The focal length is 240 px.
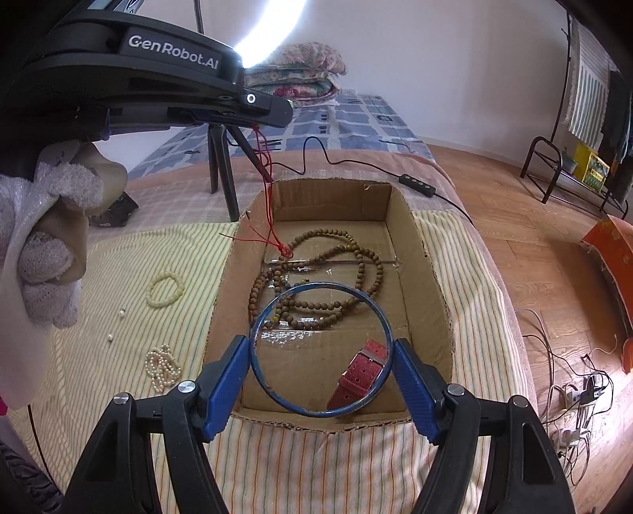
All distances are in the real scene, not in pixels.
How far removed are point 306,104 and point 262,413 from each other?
1.130 metres

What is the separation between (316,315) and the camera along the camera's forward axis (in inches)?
9.25

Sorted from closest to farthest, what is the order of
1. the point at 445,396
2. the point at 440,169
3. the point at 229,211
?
the point at 445,396 → the point at 229,211 → the point at 440,169

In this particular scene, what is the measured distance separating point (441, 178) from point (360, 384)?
0.468 meters

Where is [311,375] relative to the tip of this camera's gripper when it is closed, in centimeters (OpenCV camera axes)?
(-0.7, 5.0, 6.9)

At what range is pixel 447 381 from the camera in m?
0.135

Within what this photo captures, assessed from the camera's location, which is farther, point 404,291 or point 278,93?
point 278,93

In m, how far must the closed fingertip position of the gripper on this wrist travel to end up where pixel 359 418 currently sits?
0.090

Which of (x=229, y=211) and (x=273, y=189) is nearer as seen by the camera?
(x=273, y=189)

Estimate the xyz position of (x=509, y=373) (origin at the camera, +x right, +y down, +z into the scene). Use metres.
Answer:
(0.199, 0.102, 0.180)

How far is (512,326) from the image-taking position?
0.220 metres

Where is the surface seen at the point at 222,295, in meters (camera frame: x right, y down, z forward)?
(-0.079, 0.017, 0.188)

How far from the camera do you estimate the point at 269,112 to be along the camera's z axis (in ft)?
0.358

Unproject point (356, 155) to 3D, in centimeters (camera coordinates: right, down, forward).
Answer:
(8.0, -25.5, 47.2)

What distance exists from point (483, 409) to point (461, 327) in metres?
0.184

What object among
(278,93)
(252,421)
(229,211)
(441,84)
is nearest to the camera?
(252,421)

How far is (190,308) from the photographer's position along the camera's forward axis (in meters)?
0.248

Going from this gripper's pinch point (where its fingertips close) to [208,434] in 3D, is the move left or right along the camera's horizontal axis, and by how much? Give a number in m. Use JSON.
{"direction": "left", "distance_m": 0.035}

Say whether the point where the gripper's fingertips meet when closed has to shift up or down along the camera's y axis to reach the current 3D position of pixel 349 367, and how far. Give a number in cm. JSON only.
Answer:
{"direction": "down", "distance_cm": 2.2}

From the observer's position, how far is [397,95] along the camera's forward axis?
117.0 centimetres

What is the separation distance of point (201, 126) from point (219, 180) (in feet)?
2.342

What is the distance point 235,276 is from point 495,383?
0.906ft

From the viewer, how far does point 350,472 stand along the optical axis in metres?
0.144

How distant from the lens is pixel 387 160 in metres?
0.464

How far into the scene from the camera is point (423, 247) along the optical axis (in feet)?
0.688

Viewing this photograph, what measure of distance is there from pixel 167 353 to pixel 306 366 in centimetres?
14.7

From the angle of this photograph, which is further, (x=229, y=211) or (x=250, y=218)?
(x=229, y=211)
